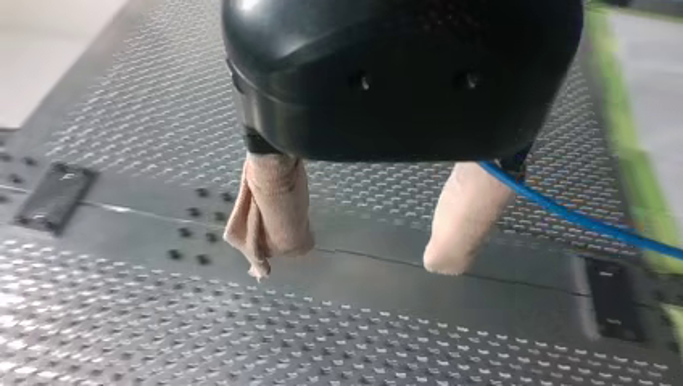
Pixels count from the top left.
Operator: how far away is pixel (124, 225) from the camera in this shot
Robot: about 21.2 in
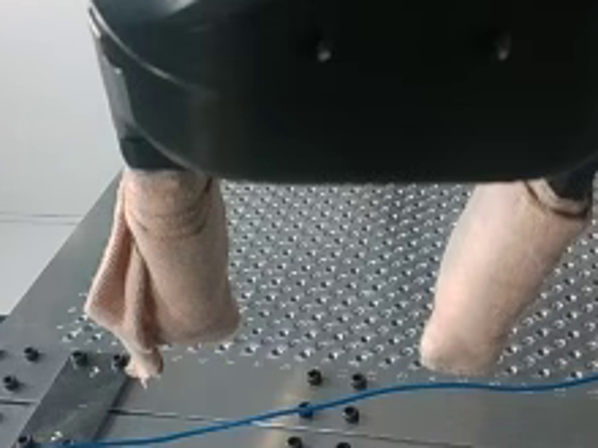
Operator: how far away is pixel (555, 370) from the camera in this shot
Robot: about 21.2 in
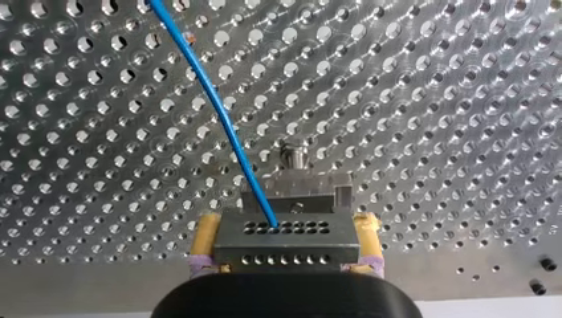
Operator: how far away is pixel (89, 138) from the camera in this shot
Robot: about 11.0 in
